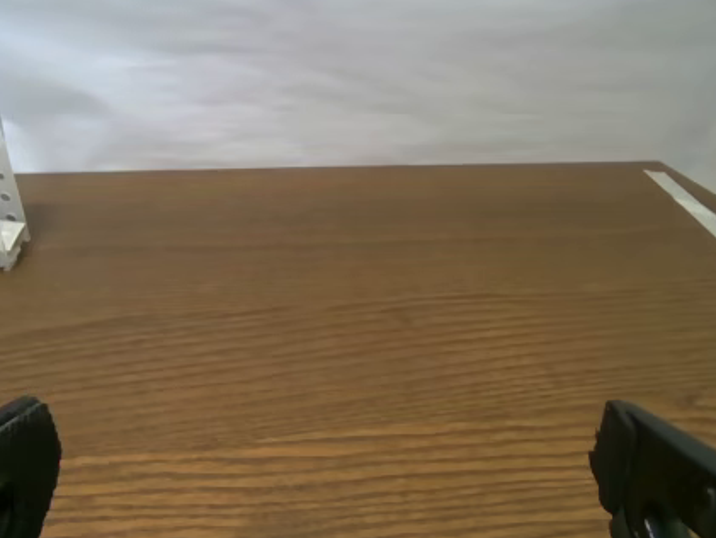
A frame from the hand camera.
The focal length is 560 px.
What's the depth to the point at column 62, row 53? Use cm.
51.6 cm

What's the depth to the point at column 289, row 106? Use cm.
59.7 cm

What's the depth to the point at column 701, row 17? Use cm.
64.5 cm

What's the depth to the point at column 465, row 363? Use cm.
38.1 cm

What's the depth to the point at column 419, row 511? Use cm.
28.3 cm

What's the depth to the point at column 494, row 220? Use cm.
56.5 cm

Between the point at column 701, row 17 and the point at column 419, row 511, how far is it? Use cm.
64.9 cm

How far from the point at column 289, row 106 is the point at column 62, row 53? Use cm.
22.9 cm

